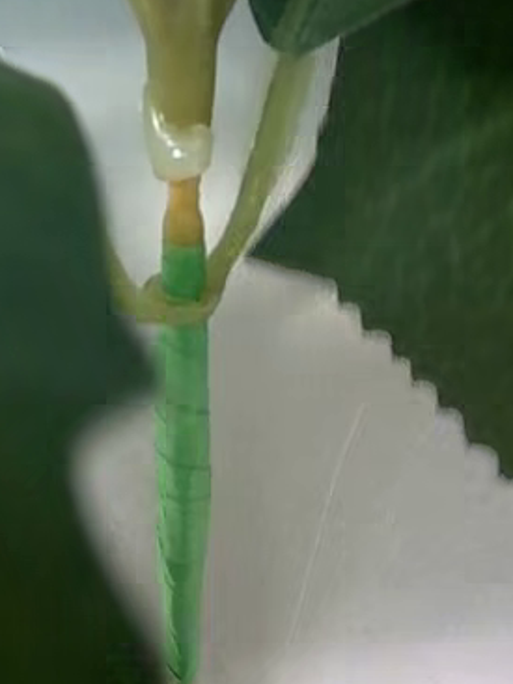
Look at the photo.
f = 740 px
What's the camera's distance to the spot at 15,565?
approximately 3.7 inches
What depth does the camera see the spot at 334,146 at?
approximately 3.0 inches
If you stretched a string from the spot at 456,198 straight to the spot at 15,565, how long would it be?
approximately 2.8 inches
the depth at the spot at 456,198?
approximately 2.5 inches
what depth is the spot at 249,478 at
approximately 3.6 inches
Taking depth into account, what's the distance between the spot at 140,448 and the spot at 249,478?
approximately 0.6 inches
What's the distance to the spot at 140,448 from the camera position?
approximately 3.5 inches
